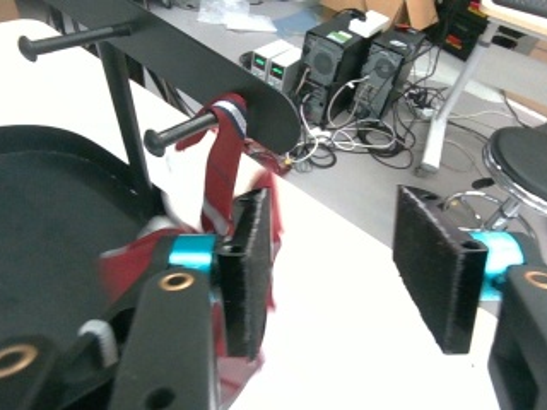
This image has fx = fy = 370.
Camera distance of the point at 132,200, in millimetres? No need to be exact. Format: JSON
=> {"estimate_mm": 327}
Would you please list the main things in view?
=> I can see black gripper jaws with teal bands, a black rack with pegs, red fabric, a black tray-like object, a white table, a stool, electronic equipment, cables and a cardboard box.
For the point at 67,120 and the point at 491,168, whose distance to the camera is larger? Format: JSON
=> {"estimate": "point at 491,168"}
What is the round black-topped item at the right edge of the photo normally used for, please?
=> Sitting on.
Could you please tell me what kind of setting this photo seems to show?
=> It looks like a cluttered indoor workspace or lab, with a white tabletop in front and a grey floor behind.
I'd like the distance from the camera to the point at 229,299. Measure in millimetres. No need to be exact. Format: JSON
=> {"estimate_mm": 76}
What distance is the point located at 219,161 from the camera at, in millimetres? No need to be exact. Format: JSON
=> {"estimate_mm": 112}
